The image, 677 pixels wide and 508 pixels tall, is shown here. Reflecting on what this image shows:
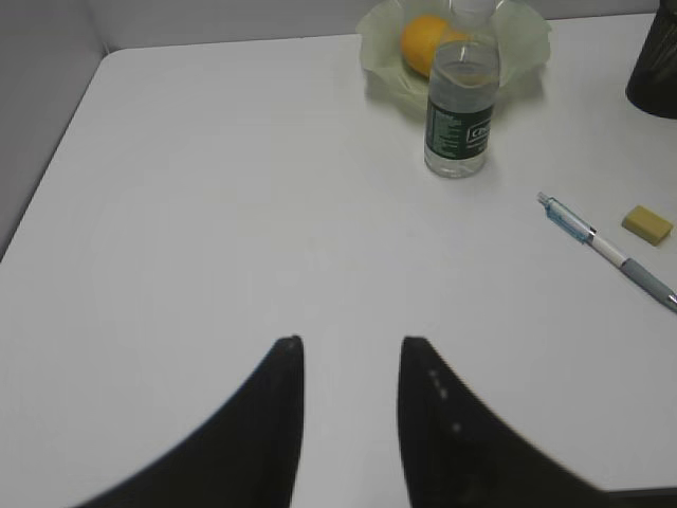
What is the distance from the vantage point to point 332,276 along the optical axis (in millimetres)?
432

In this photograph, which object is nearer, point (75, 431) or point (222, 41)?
point (75, 431)

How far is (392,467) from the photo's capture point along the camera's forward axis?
0.33m

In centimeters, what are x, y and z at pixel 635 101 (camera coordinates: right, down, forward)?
(31.4, -14.3, 55.7)

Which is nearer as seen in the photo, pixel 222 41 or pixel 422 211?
pixel 422 211

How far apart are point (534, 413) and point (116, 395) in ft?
0.95

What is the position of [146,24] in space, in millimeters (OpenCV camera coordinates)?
(-246, -270, 672)

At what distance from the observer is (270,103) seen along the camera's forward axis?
599mm

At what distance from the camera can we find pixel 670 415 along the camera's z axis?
344 mm

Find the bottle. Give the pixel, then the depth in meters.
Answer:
(462, 105), 0.438 meters

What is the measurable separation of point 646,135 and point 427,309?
0.31 metres

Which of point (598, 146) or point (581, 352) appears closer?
point (581, 352)

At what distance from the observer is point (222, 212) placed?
1.602ft

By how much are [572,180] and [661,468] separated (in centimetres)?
25.7

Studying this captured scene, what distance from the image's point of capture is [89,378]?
0.38m

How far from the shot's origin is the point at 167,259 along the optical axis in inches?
17.85

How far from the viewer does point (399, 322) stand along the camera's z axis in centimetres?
40.0

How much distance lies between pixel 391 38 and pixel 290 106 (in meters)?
0.15
